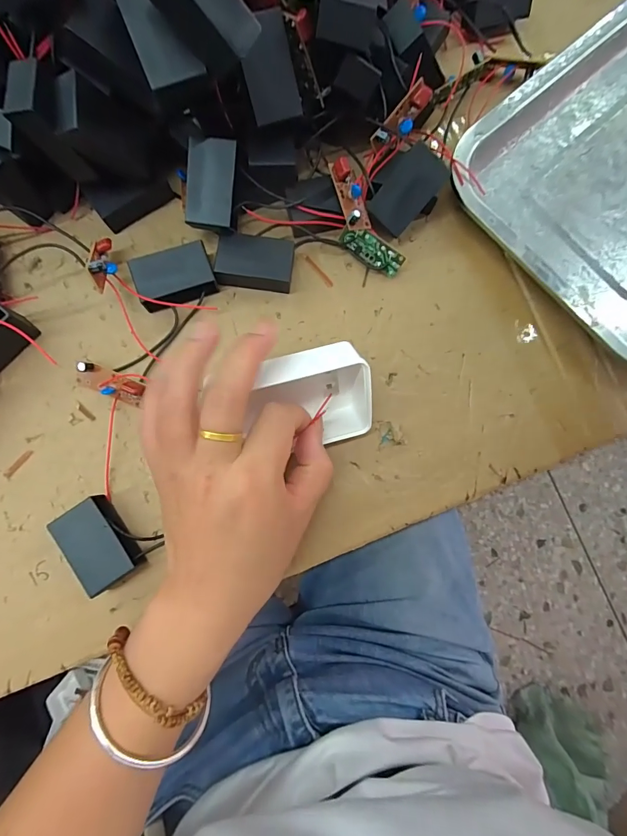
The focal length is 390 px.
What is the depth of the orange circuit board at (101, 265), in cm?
23.3
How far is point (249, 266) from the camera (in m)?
0.244
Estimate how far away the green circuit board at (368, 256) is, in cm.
25.7
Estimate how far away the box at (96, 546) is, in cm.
22.1
